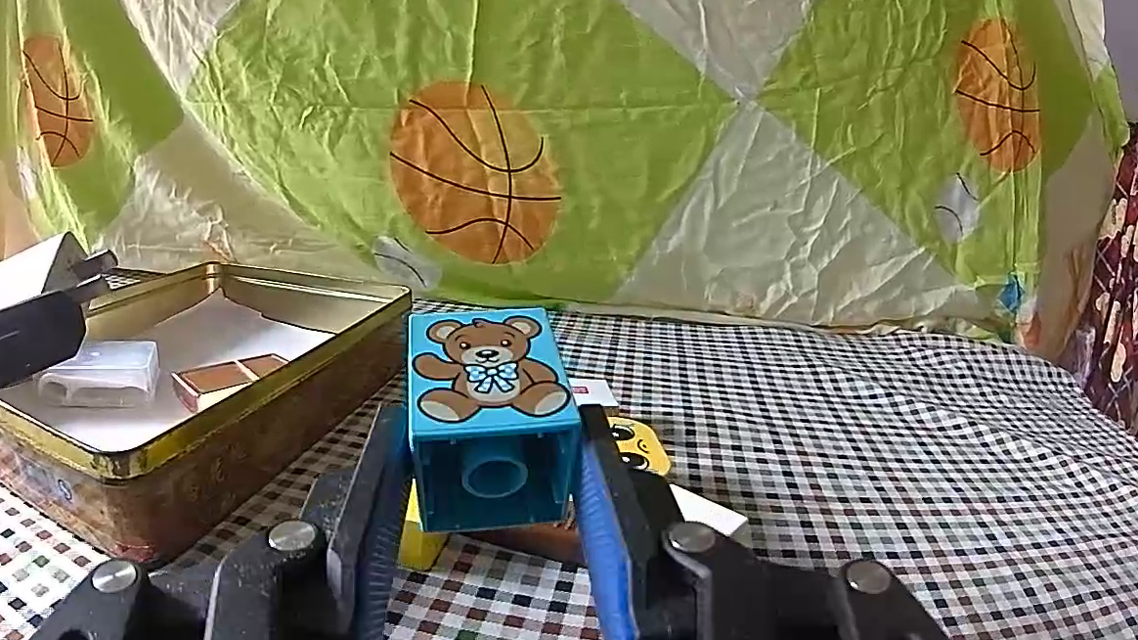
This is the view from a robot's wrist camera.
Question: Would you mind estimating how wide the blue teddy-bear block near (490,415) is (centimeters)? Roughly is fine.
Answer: Around 3 cm.

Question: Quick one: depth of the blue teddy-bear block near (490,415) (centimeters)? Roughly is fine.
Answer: Around 11 cm.

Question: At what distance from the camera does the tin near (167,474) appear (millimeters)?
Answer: Around 195 mm.

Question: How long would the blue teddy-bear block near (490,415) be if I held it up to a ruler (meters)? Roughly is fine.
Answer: Around 0.05 m.

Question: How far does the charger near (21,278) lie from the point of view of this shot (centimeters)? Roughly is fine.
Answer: Around 14 cm.

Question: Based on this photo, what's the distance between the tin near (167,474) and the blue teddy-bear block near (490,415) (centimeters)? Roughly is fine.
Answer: Around 16 cm.

